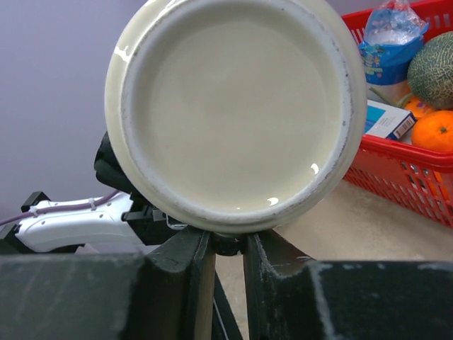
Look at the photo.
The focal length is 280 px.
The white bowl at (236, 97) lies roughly 8 cm from the fingertips.
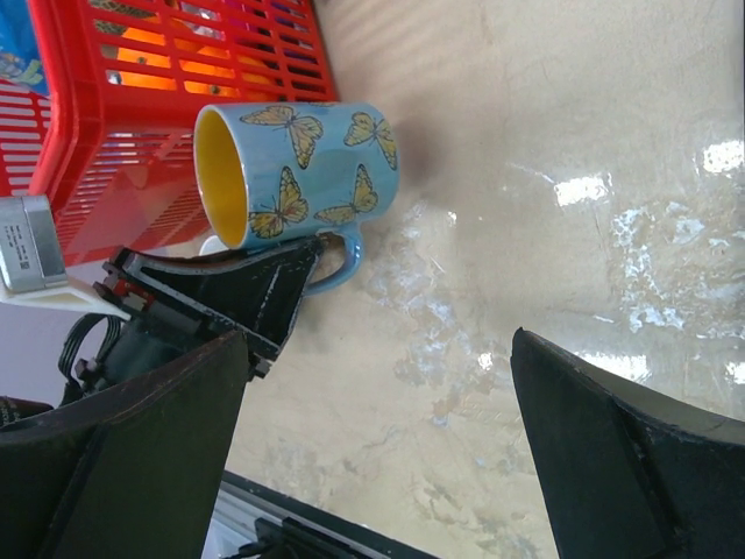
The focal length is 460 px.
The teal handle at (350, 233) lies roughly 18 cm from the fingertips.
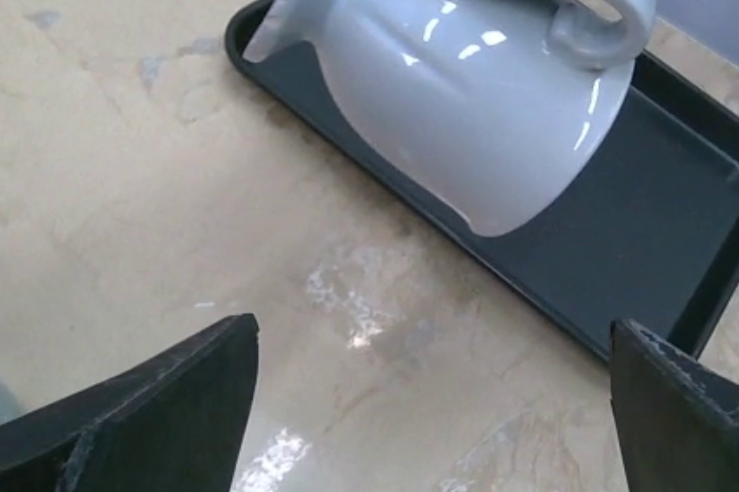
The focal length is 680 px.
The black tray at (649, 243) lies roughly 32 cm from the fingertips.
